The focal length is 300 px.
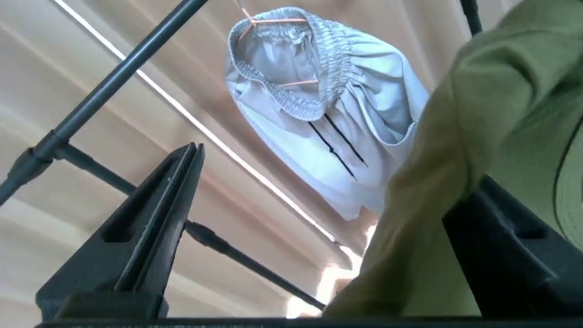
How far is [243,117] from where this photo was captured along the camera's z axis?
79.4 centimetres

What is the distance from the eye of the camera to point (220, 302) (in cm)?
106.1

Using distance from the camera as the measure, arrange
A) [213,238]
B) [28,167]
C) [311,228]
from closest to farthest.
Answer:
[28,167] < [213,238] < [311,228]

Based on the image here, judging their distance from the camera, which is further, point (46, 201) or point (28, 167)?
point (46, 201)

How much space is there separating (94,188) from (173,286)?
41.2 cm

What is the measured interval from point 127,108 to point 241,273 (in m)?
0.69

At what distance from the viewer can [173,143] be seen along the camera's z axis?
2.444ft

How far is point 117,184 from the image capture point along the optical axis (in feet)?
1.53

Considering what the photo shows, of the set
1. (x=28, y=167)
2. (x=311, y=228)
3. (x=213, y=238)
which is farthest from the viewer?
(x=311, y=228)

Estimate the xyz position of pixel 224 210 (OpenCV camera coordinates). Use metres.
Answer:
(-0.195, 0.141, 0.907)

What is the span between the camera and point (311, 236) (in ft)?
3.48

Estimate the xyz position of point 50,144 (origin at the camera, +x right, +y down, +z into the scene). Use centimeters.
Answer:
(-33.8, -2.8, 41.4)

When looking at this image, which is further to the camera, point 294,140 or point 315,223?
point 315,223

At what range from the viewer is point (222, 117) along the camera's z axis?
76.8 centimetres

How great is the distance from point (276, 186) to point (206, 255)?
32.5cm

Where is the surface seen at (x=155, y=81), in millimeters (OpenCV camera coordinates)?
(-301, -188, 665)

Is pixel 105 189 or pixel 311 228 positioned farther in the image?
pixel 311 228

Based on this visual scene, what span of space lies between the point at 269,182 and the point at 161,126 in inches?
13.59

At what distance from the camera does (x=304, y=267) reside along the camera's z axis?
119.7 centimetres

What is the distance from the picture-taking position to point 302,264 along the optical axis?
3.886 feet

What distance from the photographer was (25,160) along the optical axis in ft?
1.33

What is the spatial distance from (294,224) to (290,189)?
0.14 meters

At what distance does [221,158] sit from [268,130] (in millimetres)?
166
